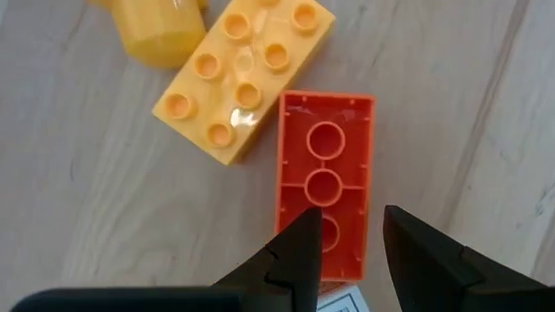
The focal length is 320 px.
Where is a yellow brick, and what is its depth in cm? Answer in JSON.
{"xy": [243, 68], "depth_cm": 10.7}
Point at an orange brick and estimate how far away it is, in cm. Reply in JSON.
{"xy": [325, 193], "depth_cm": 11.0}
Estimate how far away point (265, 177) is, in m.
0.130
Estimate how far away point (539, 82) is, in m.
0.135
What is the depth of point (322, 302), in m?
0.116
